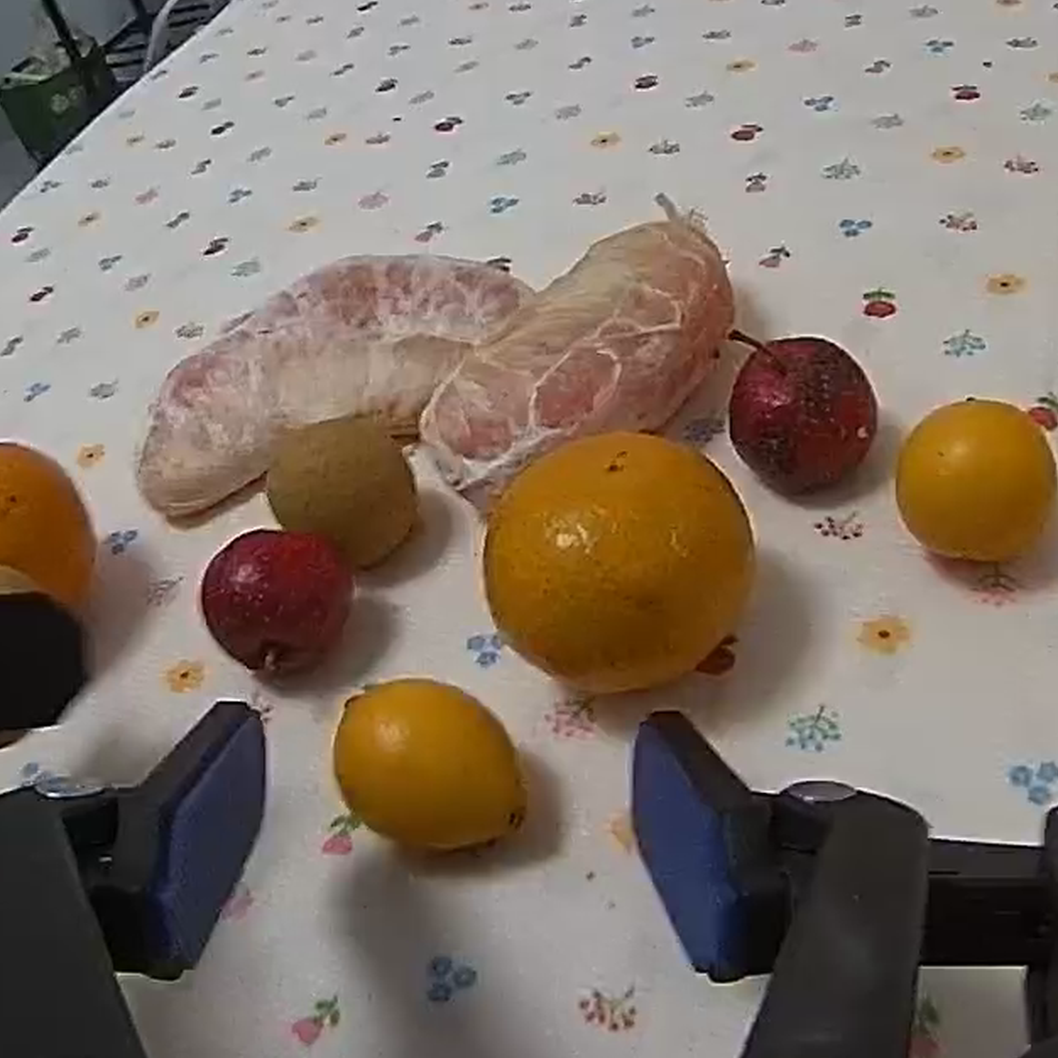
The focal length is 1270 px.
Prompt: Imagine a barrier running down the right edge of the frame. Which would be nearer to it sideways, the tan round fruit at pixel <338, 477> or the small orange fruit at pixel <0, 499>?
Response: The tan round fruit

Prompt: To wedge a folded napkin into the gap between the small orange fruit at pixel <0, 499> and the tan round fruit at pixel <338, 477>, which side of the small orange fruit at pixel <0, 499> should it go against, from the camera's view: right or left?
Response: Right

